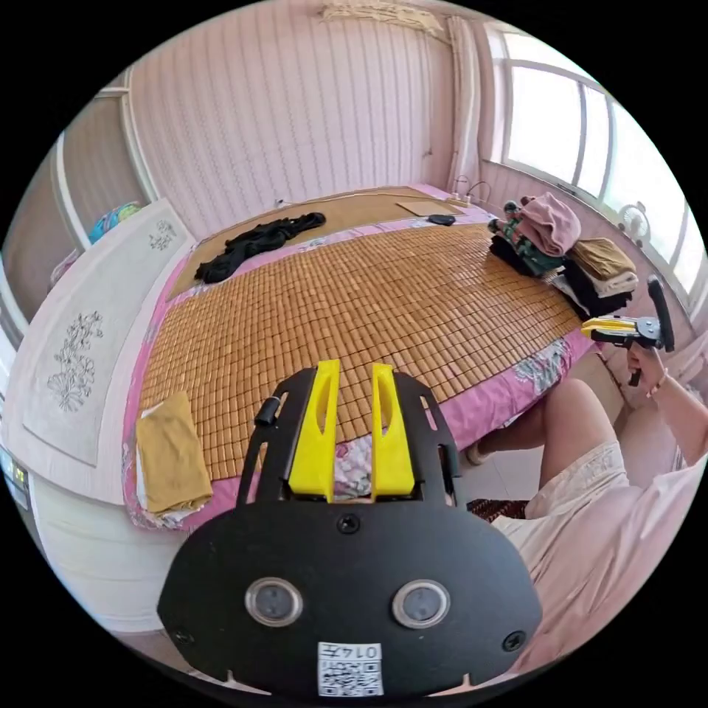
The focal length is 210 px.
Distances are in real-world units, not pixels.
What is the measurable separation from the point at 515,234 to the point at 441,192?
150.9 cm

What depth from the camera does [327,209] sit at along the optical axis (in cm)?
150.5

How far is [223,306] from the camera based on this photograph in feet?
2.861

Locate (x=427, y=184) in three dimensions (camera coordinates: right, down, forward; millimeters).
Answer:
(851, -2172, 1902)

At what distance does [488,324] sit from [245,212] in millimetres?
2384

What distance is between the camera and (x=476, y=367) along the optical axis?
574 millimetres

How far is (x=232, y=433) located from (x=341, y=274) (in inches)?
29.73

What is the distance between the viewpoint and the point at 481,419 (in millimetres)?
509

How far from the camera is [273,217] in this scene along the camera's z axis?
1579mm

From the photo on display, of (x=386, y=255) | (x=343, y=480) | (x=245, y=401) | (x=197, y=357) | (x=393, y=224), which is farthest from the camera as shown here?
(x=393, y=224)

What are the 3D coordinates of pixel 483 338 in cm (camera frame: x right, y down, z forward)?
(42.8, -8.2, 63.1)

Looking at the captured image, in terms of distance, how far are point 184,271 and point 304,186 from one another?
1.435 metres

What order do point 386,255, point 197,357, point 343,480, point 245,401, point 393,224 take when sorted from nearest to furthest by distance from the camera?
1. point 343,480
2. point 245,401
3. point 197,357
4. point 386,255
5. point 393,224

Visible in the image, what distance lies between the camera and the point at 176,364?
0.702 m

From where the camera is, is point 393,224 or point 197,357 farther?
point 393,224

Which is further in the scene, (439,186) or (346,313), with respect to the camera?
(439,186)

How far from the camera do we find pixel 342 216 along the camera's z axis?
1.346 metres

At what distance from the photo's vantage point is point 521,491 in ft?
2.702

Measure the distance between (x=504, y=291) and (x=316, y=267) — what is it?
882 mm

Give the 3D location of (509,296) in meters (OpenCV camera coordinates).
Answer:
(0.663, -0.289, 0.742)

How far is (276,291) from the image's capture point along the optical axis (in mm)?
862

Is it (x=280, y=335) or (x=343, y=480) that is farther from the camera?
(x=280, y=335)

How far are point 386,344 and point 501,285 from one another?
656 mm
